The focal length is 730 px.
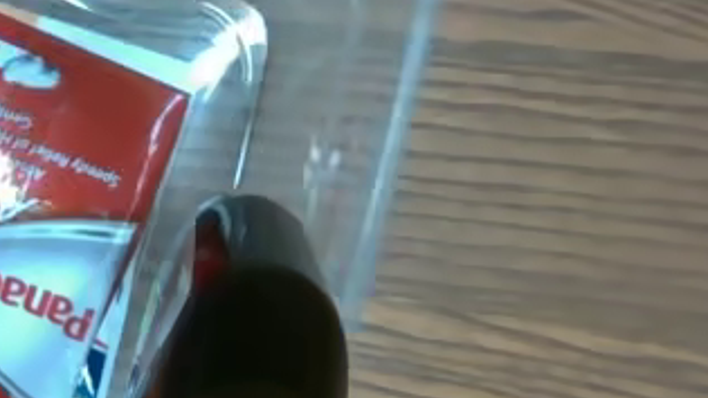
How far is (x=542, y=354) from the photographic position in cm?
30.6

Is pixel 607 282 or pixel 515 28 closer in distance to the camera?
pixel 515 28

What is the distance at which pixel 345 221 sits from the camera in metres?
0.27

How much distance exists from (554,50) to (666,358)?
0.14 metres

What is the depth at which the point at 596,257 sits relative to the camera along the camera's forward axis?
1.015 feet

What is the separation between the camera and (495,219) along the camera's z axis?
11.48 inches

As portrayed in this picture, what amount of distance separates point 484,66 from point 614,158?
6.8cm

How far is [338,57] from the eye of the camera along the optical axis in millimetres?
263

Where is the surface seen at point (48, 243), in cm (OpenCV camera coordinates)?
(-7.2, 1.0, 16.2)

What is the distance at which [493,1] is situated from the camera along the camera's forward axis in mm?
282

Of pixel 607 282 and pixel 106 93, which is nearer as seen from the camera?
pixel 106 93

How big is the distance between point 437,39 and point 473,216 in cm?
6.7

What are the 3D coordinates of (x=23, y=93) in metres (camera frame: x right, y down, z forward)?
(-0.075, -0.024, 0.158)

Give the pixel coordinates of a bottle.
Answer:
(266, 324)

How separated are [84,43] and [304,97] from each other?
0.348ft

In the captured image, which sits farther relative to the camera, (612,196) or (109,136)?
(612,196)

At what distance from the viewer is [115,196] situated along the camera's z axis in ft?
0.55

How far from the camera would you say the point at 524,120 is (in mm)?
292
